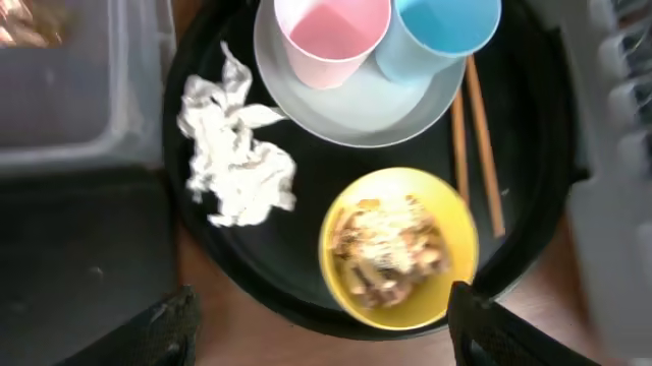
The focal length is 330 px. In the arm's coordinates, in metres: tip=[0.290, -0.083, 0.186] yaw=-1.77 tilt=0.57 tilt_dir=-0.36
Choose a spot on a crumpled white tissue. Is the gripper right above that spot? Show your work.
Crumpled white tissue: at (237, 162)
Where the gripper would land: (302, 245)
Gap right in the picture ≈ -0.054 m
Gap up in the picture ≈ 0.067 m
Picture right, in the arm's axes = (cos(yaw), sin(yaw)) = (cos(-1.77), sin(-1.77)) = (-0.198, -0.980)
Picture up, in the arm's axes = (-sin(yaw), cos(yaw)) = (0.980, -0.198)
Move = gap right × picture right + gap up × picture up = -0.054 × (-0.198, -0.980) + 0.067 × (0.980, -0.198) = (0.076, 0.040) m
Target = tip + move = (0.290, -0.083) + (0.076, 0.040) = (0.366, -0.043) m
Distance to move = √(0.076² + 0.040²) = 0.086 m
Lined up (within 0.02 m)? 0.086 ≥ 0.02, so no
